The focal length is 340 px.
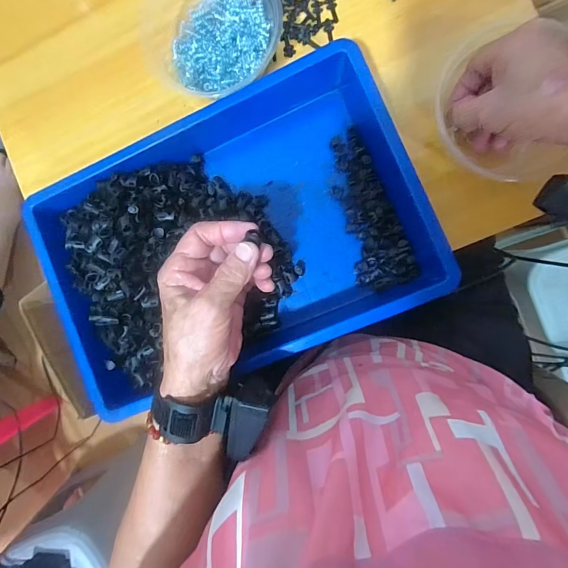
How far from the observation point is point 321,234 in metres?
0.36

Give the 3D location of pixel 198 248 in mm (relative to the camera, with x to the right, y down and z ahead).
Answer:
(-70, -30, 269)

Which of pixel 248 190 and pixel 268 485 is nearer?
pixel 268 485

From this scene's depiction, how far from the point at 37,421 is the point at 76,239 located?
2.472 feet

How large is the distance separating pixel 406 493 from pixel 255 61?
1.264 ft

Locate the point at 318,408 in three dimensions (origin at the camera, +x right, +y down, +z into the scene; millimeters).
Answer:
(31, 114, 323)

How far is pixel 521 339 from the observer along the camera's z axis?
0.42 m

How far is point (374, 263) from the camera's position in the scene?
0.35 metres

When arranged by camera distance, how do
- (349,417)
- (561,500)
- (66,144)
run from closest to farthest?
(561,500), (349,417), (66,144)

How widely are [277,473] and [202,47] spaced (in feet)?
1.34

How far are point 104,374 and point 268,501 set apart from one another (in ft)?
0.71

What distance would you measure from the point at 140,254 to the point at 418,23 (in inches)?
14.75

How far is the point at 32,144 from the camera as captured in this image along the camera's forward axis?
1.305 feet

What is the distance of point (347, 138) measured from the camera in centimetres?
34.9

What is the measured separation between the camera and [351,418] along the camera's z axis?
270 millimetres

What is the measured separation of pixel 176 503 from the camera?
0.29 metres

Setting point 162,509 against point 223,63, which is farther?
point 223,63

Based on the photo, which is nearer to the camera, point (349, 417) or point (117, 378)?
point (349, 417)

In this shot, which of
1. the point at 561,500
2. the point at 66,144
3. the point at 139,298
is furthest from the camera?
the point at 66,144

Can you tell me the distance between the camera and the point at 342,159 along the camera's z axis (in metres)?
0.35

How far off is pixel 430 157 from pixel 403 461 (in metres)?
0.28

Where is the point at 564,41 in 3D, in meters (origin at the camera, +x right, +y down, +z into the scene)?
(0.200, -0.174, 0.243)

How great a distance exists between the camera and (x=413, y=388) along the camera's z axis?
291 millimetres
